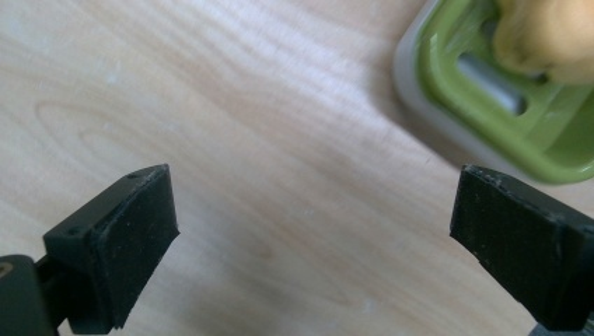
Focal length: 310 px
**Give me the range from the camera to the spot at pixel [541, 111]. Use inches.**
I'd say 5.6 inches.

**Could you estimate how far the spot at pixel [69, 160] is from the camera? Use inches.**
It's about 5.5 inches away.

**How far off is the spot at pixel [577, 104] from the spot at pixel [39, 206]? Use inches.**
Somewhere around 9.9 inches.

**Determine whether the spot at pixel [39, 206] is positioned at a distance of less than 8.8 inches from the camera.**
yes

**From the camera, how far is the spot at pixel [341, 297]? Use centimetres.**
Depth: 15.7 centimetres.

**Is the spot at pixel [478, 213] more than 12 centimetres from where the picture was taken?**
no

